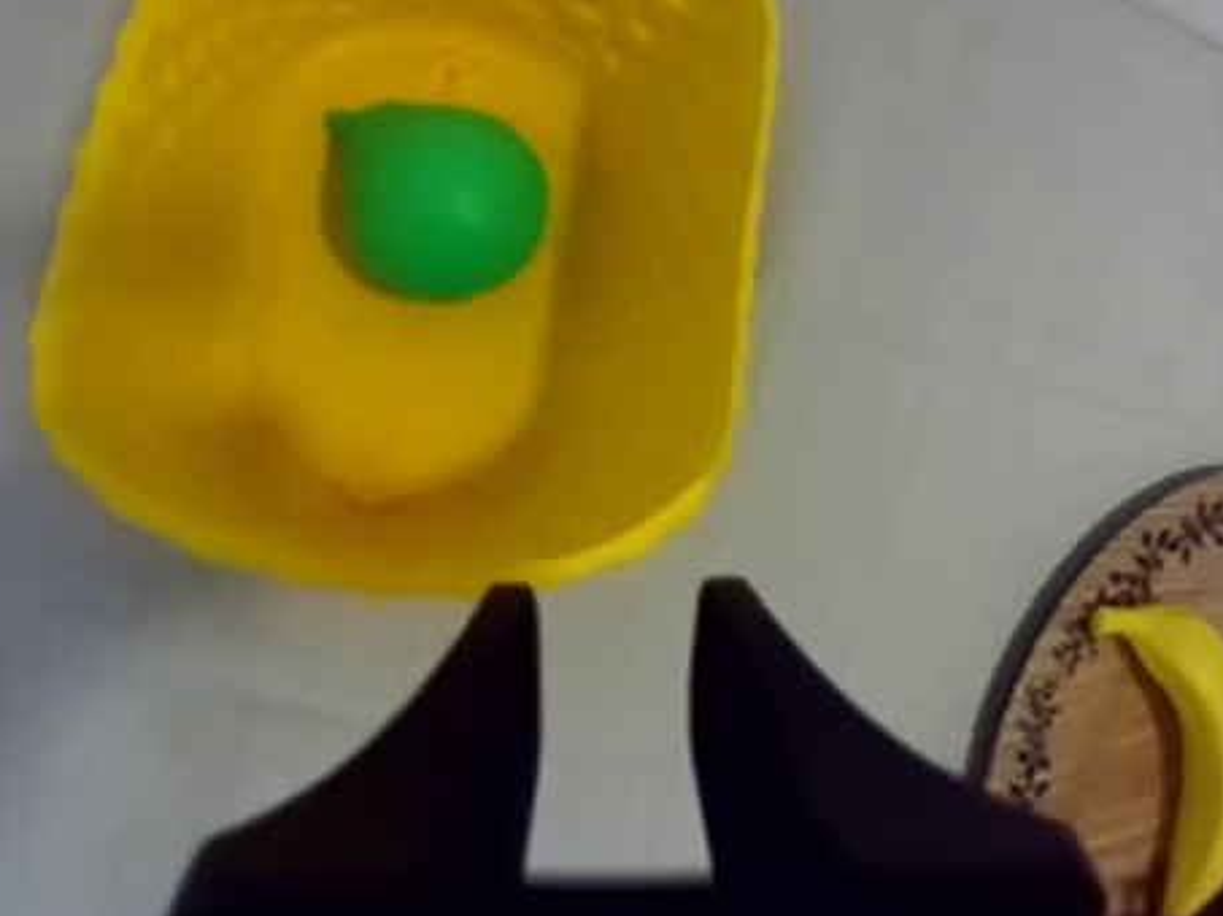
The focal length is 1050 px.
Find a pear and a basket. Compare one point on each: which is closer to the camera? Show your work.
Pear: pixel (436, 198), depth ≈ 34.6 cm
Basket: pixel (128, 344), depth ≈ 29.1 cm
Comparison: 29.1 < 34.6
Closer: basket
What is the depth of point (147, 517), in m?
0.241
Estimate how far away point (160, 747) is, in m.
0.346
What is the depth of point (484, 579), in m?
0.253
